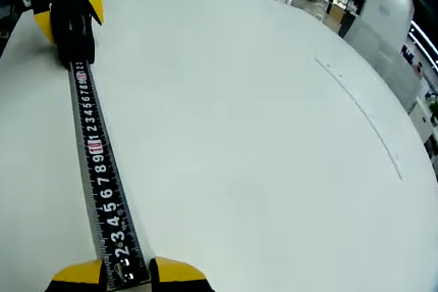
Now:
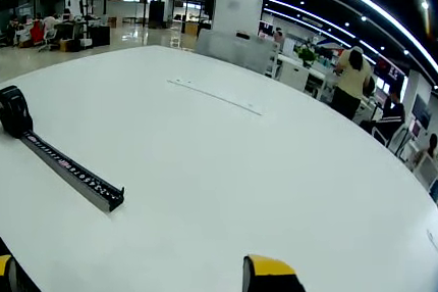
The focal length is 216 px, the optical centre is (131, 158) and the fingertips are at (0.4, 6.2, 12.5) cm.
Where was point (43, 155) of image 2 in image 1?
[76, 112]
